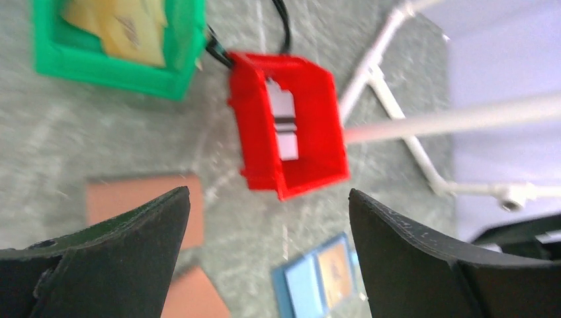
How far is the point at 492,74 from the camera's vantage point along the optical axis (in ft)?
2.50

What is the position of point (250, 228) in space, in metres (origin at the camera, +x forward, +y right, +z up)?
(0.370, -0.038, -0.087)

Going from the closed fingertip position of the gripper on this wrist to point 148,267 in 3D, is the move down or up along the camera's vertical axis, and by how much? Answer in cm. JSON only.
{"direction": "down", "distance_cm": 2.1}

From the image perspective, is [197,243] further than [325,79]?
No

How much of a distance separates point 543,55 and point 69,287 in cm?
96.6

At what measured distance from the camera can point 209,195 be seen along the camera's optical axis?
0.34 meters

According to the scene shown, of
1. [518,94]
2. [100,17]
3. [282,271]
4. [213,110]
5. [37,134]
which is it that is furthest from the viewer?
[518,94]

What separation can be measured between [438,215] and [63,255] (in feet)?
2.56

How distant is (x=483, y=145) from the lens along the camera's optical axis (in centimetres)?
77.7

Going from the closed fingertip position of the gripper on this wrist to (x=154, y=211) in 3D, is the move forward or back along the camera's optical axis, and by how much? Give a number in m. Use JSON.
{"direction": "back", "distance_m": 0.041}

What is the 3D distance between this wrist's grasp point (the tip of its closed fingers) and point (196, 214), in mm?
184

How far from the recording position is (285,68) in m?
0.38

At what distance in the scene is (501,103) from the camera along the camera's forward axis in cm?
26.4

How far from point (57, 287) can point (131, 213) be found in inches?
1.74

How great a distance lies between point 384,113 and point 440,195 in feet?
0.86

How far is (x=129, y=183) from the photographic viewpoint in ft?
0.91

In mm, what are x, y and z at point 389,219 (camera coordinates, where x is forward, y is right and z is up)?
(99, 38, -20)

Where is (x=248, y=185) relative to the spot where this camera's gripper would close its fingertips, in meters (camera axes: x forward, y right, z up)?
(0.220, -0.034, -0.015)

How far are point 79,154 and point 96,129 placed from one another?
2.8 cm

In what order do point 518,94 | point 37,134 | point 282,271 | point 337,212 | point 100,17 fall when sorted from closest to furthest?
point 37,134 < point 100,17 < point 282,271 < point 337,212 < point 518,94

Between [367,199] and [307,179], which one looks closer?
[367,199]

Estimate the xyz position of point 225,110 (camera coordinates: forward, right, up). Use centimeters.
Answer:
(36.2, -6.9, 6.4)

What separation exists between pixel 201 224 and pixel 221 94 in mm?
161

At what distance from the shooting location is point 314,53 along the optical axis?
469 millimetres

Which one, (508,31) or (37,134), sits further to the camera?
(508,31)

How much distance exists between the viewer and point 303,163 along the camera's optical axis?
40.9cm

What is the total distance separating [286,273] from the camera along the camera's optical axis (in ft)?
1.26
